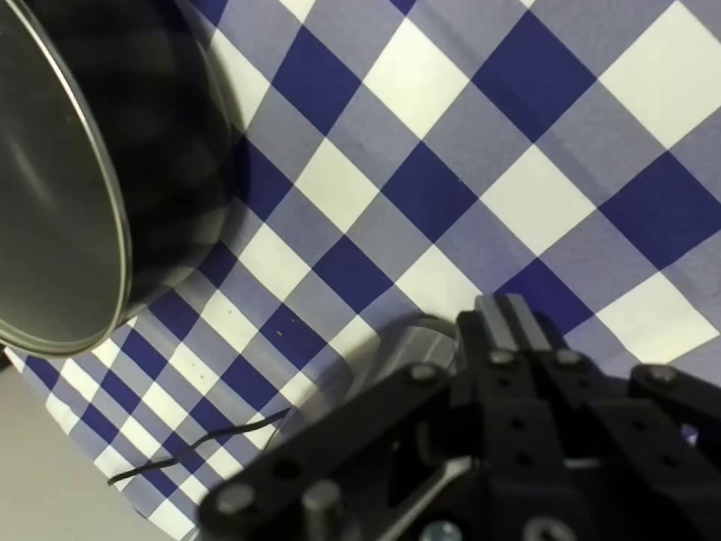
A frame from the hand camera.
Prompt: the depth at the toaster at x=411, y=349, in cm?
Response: 31.4 centimetres

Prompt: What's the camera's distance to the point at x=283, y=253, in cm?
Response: 38.0 centimetres

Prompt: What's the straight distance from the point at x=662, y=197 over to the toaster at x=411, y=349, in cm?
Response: 15.2 centimetres

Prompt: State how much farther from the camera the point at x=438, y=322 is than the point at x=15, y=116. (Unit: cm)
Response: 5.1 centimetres

